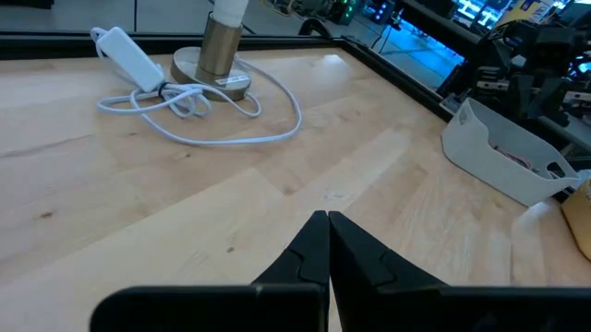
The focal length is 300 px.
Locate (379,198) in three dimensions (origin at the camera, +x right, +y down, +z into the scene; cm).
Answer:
(9.7, 3.5, 35.3)

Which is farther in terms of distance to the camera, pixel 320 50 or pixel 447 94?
pixel 447 94

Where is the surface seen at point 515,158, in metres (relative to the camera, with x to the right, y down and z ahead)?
(0.417, -0.021, 0.567)

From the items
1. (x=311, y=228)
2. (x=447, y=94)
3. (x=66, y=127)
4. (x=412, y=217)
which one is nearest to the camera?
(x=311, y=228)

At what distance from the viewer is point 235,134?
331 mm

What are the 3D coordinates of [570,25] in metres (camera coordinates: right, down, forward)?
(0.441, -0.233, 0.480)

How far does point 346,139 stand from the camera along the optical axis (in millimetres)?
425

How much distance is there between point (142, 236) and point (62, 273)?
0.047m

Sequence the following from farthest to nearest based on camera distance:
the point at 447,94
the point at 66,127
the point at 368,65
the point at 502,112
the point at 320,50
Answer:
the point at 447,94 → the point at 368,65 → the point at 320,50 → the point at 502,112 → the point at 66,127

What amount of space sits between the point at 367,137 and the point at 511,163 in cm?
25.7

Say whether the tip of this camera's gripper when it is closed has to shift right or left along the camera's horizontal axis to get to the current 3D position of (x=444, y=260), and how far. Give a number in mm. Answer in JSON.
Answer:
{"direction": "right", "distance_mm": 147}

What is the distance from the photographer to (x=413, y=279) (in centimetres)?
5.9

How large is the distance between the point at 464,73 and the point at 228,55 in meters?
0.831

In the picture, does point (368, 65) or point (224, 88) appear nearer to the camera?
point (224, 88)

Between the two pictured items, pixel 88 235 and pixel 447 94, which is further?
pixel 447 94

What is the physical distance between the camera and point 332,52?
706 millimetres

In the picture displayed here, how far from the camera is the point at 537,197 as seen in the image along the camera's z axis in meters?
0.507

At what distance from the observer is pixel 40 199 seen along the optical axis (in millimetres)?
196

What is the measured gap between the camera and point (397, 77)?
2.362ft

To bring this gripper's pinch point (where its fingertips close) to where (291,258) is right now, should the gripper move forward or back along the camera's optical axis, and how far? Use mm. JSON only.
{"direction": "back", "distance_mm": 40}

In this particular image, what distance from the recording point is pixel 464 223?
389 mm

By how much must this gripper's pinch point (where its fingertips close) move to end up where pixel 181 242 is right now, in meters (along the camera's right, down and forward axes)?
(-0.094, 0.034, 0.106)

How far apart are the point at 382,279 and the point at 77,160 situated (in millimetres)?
253

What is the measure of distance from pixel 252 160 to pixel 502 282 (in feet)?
1.012

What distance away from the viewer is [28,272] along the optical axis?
16.6 cm

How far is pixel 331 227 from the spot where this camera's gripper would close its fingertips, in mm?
19

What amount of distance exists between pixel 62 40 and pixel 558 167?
0.749 m
